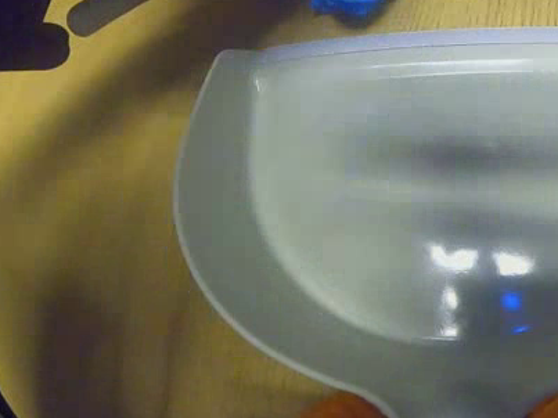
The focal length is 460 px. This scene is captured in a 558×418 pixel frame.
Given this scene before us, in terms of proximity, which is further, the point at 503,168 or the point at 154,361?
the point at 154,361

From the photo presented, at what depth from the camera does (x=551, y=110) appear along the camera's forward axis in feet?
0.452

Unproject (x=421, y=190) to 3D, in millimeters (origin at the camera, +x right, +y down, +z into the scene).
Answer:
(52, -8, 156)

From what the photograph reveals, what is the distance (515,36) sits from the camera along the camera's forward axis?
0.147 metres

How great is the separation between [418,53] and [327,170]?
0.067m

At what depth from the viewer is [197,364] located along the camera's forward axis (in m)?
0.199

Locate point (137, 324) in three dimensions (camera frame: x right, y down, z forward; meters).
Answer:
(-0.080, 0.067, 0.224)

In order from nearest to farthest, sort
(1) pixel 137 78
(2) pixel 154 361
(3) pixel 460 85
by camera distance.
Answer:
1. (3) pixel 460 85
2. (2) pixel 154 361
3. (1) pixel 137 78

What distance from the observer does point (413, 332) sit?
14.3 cm

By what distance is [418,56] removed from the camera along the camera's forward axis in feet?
0.549

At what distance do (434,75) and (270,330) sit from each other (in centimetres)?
12.6

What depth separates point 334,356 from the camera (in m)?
0.135

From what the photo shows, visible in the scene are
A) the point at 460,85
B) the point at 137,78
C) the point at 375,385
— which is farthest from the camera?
the point at 137,78

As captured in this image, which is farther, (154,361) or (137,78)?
(137,78)

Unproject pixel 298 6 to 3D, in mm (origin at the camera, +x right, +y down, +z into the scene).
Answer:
(2, -130, 234)

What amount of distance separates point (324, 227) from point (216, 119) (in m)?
0.068

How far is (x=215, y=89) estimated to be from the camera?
0.184 meters

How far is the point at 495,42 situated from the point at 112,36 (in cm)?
30.1

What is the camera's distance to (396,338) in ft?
0.476

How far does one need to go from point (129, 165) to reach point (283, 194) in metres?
0.122

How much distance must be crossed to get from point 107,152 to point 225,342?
0.159 metres

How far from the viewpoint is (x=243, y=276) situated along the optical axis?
0.522ft
